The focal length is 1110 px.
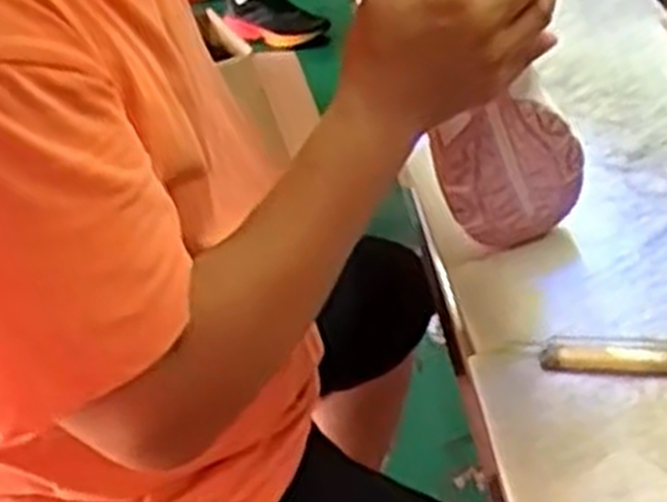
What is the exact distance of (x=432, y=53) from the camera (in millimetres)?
641

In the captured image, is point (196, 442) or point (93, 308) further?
point (196, 442)

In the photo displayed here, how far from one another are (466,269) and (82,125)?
1.204 feet

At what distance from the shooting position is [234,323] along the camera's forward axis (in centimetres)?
62.3

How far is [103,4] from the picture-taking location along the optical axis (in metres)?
0.627

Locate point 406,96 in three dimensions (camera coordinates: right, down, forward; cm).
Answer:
(4.3, -9.0, 64.9)

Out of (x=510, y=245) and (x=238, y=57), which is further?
(x=238, y=57)

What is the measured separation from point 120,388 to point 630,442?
1.014 feet

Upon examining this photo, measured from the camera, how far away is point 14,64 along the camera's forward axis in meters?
0.513

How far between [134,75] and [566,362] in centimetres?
33.5

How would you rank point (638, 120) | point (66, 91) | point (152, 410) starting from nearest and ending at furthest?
1. point (66, 91)
2. point (152, 410)
3. point (638, 120)

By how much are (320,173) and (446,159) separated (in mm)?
131

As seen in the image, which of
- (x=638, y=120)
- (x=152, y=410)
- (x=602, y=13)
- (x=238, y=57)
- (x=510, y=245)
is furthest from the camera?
(x=238, y=57)

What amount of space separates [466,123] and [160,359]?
0.261 meters

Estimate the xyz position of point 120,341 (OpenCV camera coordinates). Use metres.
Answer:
(-0.112, 0.047, 0.582)

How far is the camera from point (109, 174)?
22.06 inches

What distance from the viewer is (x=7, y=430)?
0.571 metres

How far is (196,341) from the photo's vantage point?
2.000 ft

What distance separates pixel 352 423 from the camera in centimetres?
130.8

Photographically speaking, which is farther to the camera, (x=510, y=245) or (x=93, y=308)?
(x=510, y=245)

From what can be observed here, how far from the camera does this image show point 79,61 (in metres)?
0.544

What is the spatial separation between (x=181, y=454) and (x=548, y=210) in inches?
13.28

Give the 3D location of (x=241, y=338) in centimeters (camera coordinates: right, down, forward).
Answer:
(-5.2, 4.9, 62.4)
